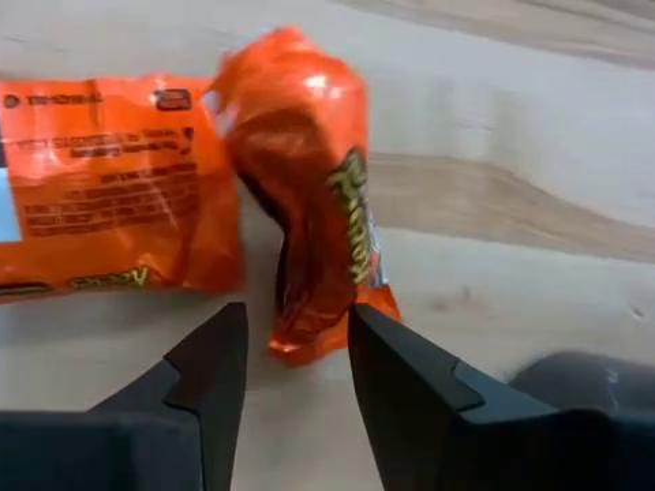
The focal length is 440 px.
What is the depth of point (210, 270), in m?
0.107
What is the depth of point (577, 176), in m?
0.132
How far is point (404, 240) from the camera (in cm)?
12.3
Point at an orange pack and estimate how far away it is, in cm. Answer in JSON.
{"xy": [27, 190], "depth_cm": 8.9}
